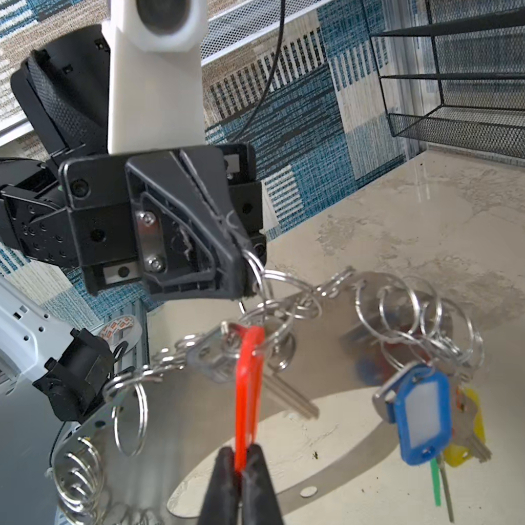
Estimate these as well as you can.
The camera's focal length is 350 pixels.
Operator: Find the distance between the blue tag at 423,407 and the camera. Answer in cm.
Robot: 12.3
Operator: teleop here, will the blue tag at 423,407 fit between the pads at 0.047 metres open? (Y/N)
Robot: Y
